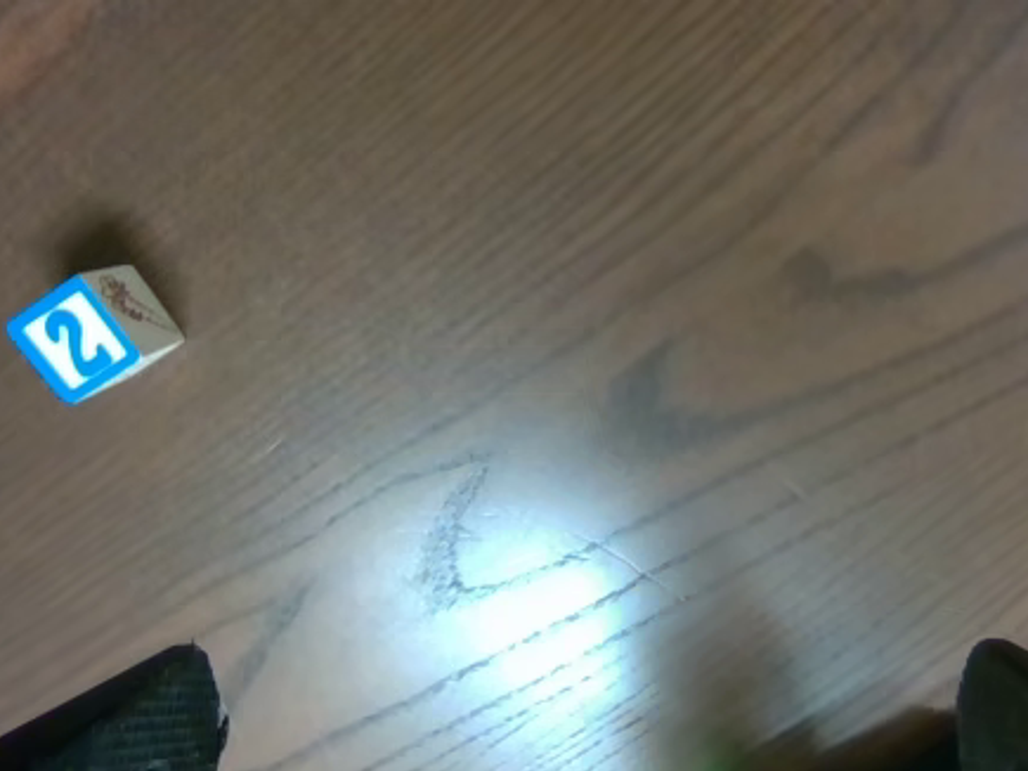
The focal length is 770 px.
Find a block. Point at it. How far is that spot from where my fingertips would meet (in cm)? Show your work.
Where the fingertips would meet: pixel (575, 704), depth ≈ 9.5 cm
Block: pixel (98, 329), depth ≈ 22.5 cm
Ahead = object depth − fingertip depth = 22.5 − 9.5 = 13.0 cm
Right of the fingertips ≈ -14.1 cm
Down from the fingertips ≈ -6.2 cm
Distance = √(ahead² + right² + down²) = √(13.0² + (-14.1)² + (-6.2)²) = 20.2 cm
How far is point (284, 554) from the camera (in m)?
0.282
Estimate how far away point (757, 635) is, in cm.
29.9
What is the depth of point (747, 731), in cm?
31.2
